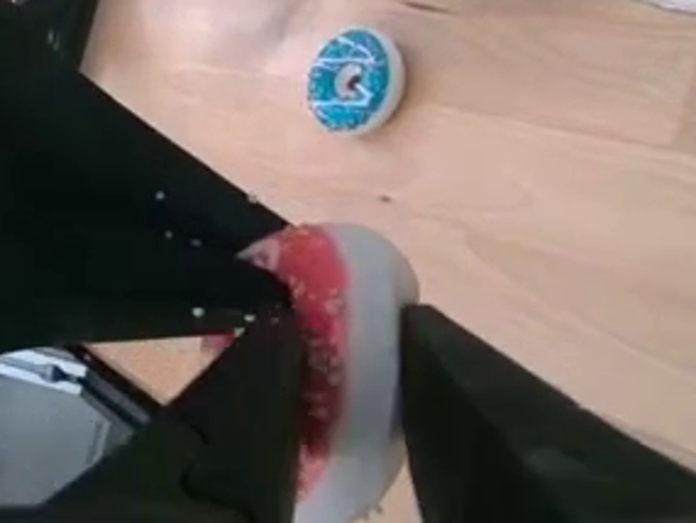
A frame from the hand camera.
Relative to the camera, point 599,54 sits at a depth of 29.9 cm.
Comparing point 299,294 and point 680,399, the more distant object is point 680,399.
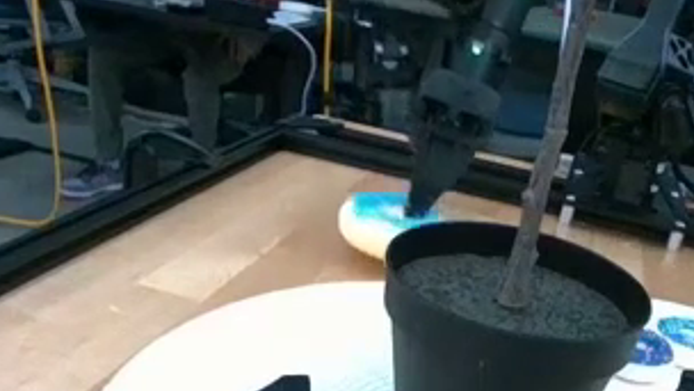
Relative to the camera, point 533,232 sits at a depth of 33.1 cm.
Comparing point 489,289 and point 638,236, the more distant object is point 638,236.
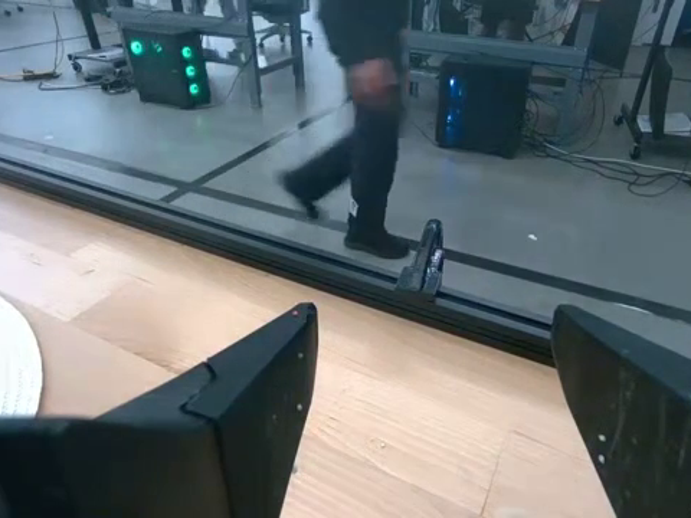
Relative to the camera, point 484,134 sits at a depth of 243.2 cm.
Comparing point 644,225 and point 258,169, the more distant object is point 258,169.
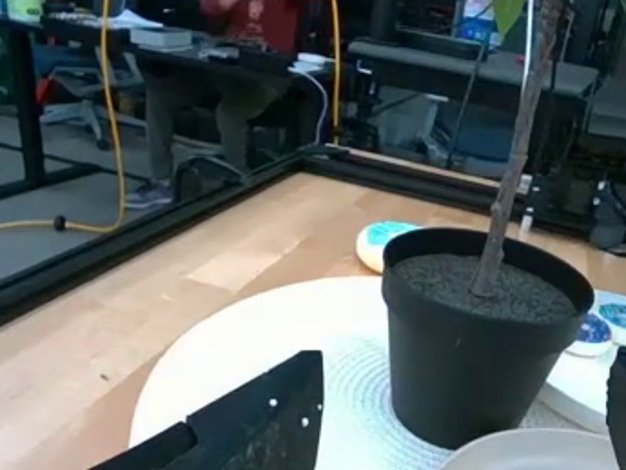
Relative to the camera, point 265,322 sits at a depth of 44.0 cm.
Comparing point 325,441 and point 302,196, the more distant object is point 302,196.
